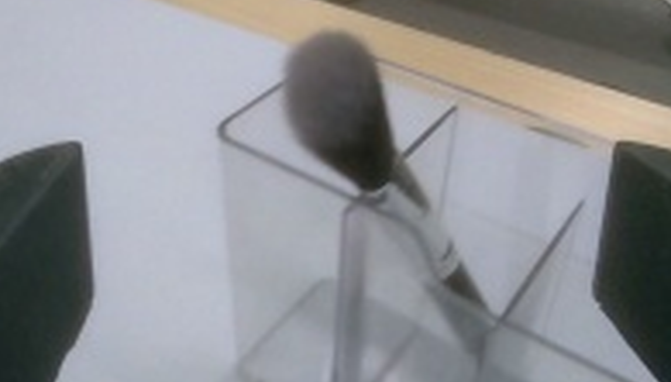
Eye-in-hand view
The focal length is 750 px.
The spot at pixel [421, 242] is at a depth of 0.178 m.
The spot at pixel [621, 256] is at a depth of 0.099 m.
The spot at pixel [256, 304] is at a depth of 0.235 m.
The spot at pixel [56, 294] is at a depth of 0.080 m.
